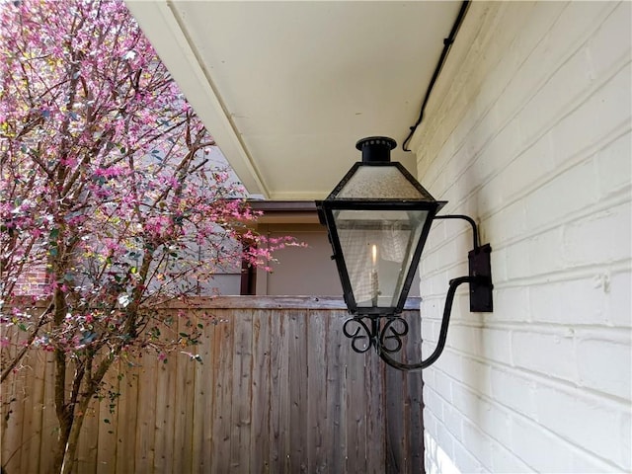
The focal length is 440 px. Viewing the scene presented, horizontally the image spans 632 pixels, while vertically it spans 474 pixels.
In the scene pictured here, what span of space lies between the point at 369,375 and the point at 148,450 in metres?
1.54

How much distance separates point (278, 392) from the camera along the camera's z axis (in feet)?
9.66

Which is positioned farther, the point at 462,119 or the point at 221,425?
the point at 221,425

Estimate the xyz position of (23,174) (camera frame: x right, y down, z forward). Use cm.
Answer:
(-165, -35, 248)

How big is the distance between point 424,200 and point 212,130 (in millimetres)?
1092

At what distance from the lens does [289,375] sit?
2959 mm

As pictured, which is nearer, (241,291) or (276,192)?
(276,192)

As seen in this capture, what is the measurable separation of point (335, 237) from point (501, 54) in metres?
0.60

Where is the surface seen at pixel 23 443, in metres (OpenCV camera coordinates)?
(-1.93, 1.36, 2.91)

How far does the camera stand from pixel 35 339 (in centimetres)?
242

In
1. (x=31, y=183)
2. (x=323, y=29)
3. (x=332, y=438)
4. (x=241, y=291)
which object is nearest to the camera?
(x=323, y=29)

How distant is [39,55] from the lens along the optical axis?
272 centimetres

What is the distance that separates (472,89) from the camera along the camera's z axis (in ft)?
4.13

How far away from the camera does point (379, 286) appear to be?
1.21 m

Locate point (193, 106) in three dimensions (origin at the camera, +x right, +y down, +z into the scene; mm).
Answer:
(-463, -493, 1666)

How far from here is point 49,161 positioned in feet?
8.11

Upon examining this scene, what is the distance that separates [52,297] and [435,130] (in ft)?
7.60

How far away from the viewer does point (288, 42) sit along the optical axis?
49.7 inches

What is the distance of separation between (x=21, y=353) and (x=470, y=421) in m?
2.44

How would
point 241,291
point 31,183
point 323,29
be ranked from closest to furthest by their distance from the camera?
point 323,29, point 31,183, point 241,291

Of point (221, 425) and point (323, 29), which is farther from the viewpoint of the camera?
point (221, 425)

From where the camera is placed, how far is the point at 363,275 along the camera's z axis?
122 cm

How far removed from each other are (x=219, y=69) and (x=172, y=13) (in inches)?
11.1
